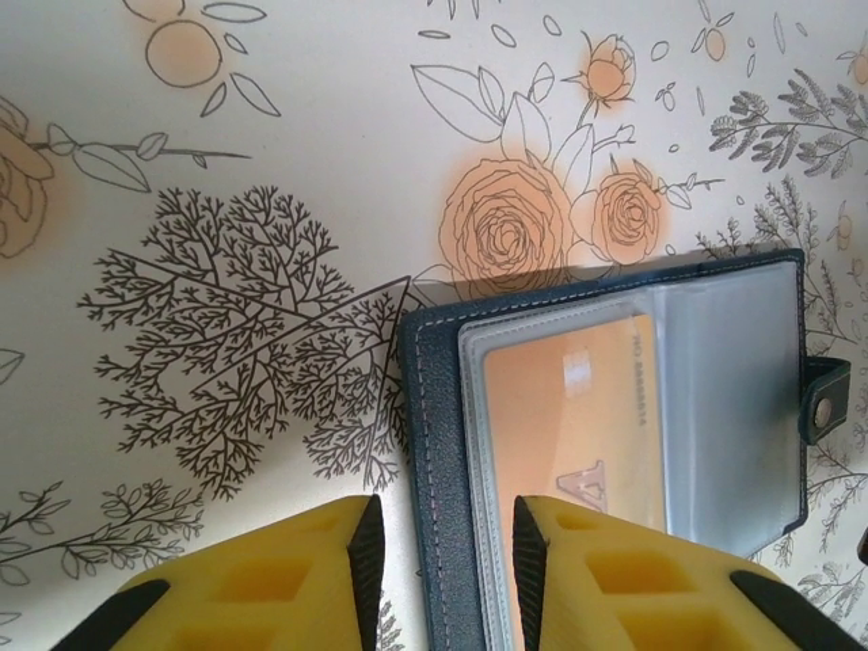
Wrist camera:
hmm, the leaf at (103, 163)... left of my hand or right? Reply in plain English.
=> From the hand's current position, the leaf at (103, 163) is to the left.
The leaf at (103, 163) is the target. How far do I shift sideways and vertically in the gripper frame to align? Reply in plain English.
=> To line the gripper up with the leaf at (103, 163) in its own frame, it should move 5.9 cm to the left and 5.8 cm up.
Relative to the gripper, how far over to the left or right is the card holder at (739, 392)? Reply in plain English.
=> The lateral move that lines the hand up with the card holder at (739, 392) is 9.3 cm to the right.
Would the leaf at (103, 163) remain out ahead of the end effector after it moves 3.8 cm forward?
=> No.
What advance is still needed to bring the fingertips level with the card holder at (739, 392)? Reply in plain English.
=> The remaining forward travel before the fingers are even with the card holder at (739, 392) is 7.1 cm.
